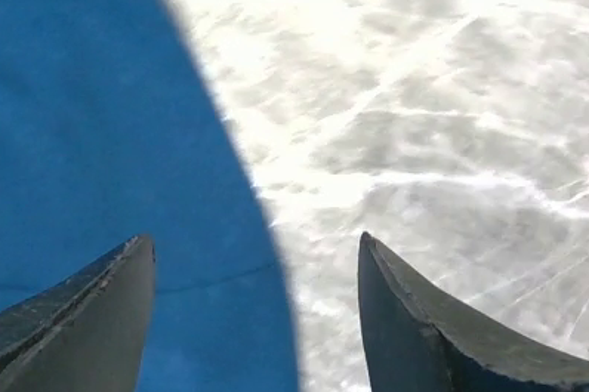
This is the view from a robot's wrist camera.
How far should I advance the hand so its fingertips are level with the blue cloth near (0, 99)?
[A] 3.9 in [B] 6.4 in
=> A
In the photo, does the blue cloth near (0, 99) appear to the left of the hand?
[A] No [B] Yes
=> B
